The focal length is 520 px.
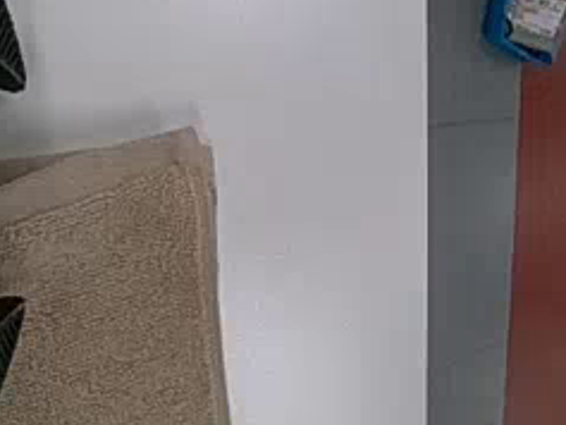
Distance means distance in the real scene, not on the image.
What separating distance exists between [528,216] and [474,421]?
795 millimetres

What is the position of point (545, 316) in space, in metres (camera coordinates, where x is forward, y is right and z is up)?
(2.280, 1.066, -0.424)

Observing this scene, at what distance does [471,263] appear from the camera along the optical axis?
1.88 m

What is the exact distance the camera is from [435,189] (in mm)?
1688

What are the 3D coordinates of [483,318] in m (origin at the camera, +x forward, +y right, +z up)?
(1.976, 0.713, -0.381)

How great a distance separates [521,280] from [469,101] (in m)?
0.79

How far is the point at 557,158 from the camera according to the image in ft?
7.04

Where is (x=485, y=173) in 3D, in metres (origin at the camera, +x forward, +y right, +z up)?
(1.850, 0.681, 0.136)

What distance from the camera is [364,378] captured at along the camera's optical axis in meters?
0.35

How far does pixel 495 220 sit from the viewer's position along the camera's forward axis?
6.337 ft

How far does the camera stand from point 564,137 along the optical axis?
2157 mm

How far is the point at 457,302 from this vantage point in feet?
6.09

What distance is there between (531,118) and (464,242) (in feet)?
1.80

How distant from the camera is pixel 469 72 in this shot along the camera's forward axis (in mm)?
1704

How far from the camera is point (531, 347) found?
7.356 ft

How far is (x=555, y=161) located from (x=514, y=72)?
46.3cm
